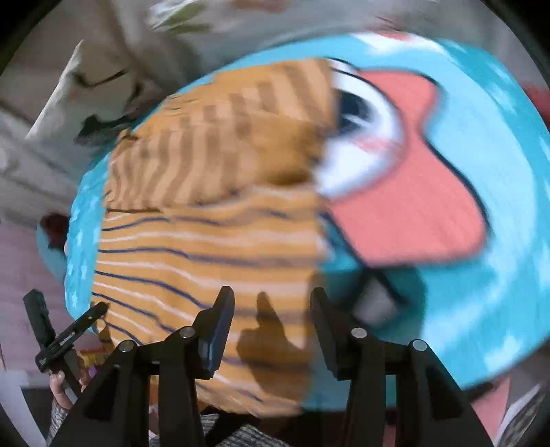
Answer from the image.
how far apart the point at column 129, row 121 and the garment @ column 213, row 227
(Unit: inches) Just the number. If it isn't there, say "none".
Answer:
17.7
What is the depth value of the point at column 381, row 391 in inches? Just the number.
Answer:
1.7
Between the point at column 196, row 341 and the point at column 326, row 103, what's closest to the camera?
Answer:
point at column 196, row 341
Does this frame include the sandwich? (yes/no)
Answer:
no
